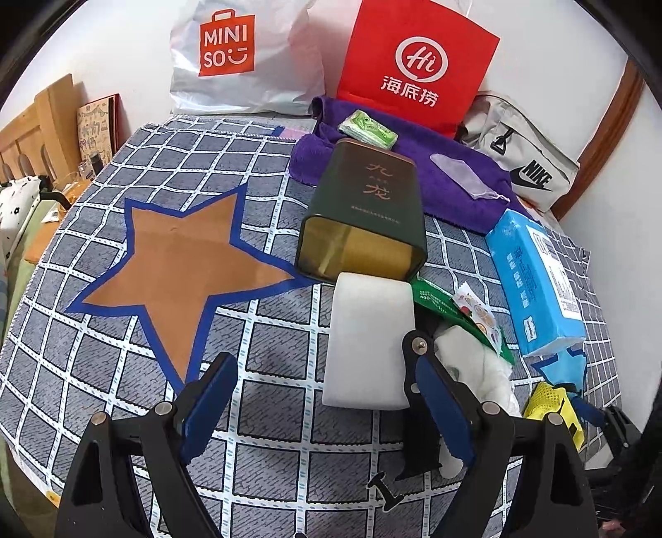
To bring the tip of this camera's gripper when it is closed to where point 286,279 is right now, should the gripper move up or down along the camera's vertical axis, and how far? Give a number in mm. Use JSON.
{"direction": "up", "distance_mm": 41}

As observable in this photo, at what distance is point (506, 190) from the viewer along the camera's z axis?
331 millimetres

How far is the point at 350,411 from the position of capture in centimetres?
14.3

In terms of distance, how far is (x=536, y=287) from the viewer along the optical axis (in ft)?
0.60

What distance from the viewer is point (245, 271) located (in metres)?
0.18

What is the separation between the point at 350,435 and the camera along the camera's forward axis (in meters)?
0.14

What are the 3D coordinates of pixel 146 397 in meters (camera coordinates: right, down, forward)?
(-0.112, 0.068, 0.118)

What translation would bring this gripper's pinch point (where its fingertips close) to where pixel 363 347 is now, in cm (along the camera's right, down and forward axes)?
(2.0, -0.2, 0.4)

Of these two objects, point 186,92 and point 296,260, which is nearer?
point 296,260

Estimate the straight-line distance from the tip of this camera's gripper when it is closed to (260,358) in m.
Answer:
0.05

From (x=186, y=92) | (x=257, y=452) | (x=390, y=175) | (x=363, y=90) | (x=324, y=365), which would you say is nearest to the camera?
(x=257, y=452)

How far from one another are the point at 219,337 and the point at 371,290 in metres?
0.10

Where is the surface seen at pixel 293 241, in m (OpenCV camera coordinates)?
(-0.027, -0.038, 0.202)

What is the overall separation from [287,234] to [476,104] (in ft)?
1.55

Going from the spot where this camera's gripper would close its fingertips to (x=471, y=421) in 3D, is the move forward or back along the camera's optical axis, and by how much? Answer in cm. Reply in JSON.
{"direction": "back", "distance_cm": 6.8}

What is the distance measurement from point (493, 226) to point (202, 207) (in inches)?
12.61

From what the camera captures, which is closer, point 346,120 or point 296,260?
point 296,260

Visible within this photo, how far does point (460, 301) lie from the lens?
19.0 cm

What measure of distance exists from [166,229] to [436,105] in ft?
1.43

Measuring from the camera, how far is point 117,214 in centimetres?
17.4

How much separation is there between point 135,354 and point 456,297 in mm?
247

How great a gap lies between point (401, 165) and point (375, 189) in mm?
59

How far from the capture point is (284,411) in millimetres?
135

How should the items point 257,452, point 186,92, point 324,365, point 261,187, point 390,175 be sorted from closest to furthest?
point 257,452, point 324,365, point 390,175, point 261,187, point 186,92

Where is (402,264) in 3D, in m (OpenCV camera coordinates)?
(0.049, -0.015, 0.159)

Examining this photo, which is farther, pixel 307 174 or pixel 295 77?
pixel 295 77

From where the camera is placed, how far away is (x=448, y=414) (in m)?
0.07
